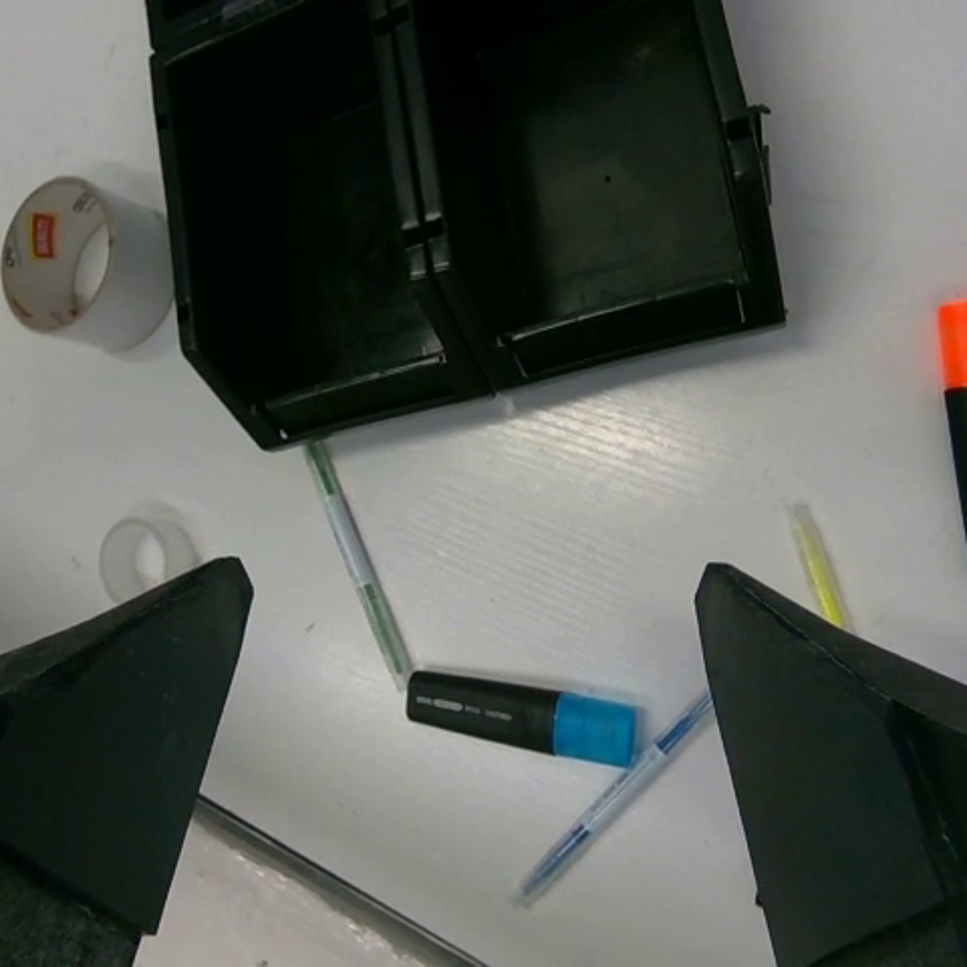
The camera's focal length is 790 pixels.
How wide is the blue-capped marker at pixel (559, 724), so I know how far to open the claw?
A grasp on the blue-capped marker at pixel (559, 724) requires a jaw opening of about 2.5 cm.
